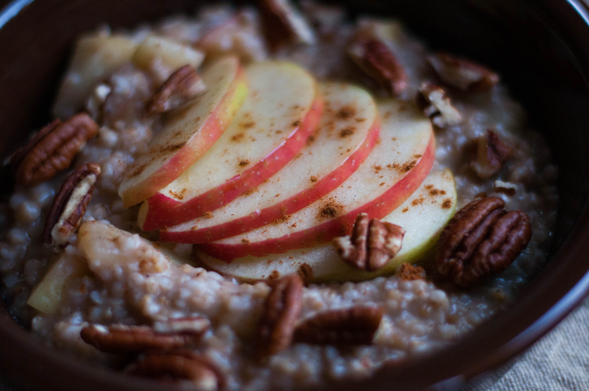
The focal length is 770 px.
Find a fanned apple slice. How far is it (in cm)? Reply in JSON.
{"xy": [325, 255], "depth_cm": 19.9}
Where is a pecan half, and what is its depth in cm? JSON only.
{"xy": [134, 338], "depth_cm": 17.6}
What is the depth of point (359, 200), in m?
0.202
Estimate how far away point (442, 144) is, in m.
0.225
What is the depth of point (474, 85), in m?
0.236
